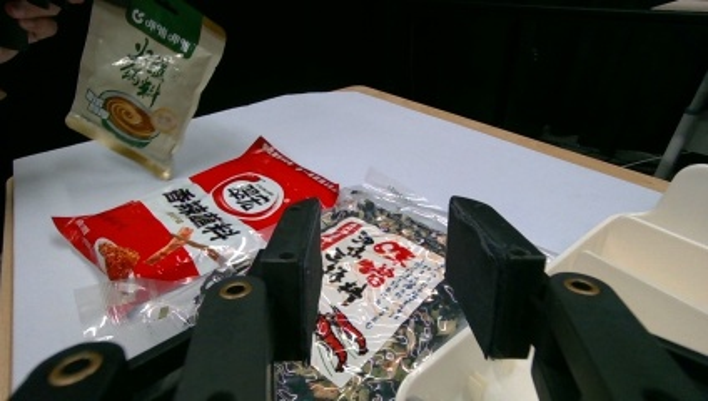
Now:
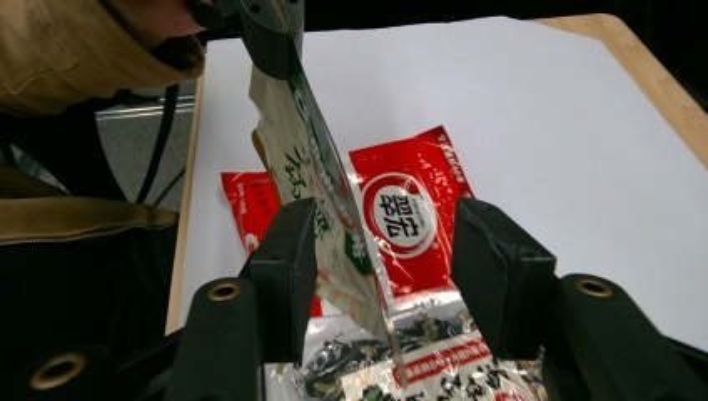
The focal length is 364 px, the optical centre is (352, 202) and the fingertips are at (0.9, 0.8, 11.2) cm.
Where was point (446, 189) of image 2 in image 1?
[282, 171]
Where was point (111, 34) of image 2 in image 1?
out of view
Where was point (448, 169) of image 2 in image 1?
[278, 161]
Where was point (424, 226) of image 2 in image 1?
[273, 194]
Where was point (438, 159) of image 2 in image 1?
[269, 158]
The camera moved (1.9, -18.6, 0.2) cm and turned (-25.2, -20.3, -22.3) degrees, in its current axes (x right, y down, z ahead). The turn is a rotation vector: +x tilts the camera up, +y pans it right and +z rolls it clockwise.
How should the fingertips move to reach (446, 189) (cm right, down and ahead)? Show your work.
Same point in image 1: (282, 171)
Lens distortion: small
With the camera's turn undone = (282, 171) rotated by (25.2, 20.3, 22.3) degrees = (466, -9)
Disparity in y = -9 − 189 = -198 px
Pixels from centre = -9 − 202 = -211 px
Depth = (focal length × move down − pixels from centre × move ahead) ÷ disparity = (364 × (-18.6) − (-211) × 0.2) ÷ (-198) = (-6770.4 − (-42.2)) ÷ (-198) = -6728.2 ÷ (-198) = 34.0 cm
Right of the camera = (x − centre x) × depth ÷ focal length = (446 − 352) × 34.0 ÷ 364 = 8.8 cm
Down from the camera = (y − centre y) × depth ÷ focal length = (189 − 202) × 34.0 ÷ 364 = -1.2 cm
From the fingertips = (right, down, depth) − fingertips = (8.8, -1.2, 34.0) − (0.9, 0.8, 11.2) = (7.9, -2.0, 22.8) cm
Between the fingers? no
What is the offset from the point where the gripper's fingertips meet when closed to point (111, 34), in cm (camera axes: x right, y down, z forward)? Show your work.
Same point in image 1: out of view, so can't triangulate
Depth ≈ 23.0 cm
Right of the camera ≈ -15.5 cm
Down from the camera ≈ -10.7 cm
From the fingertips = (right, down, depth) − fingertips = (-15.5, -10.7, 23.0) − (0.9, 0.8, 11.2) = (-16.4, -11.5, 11.8) cm
Between the fingers? no
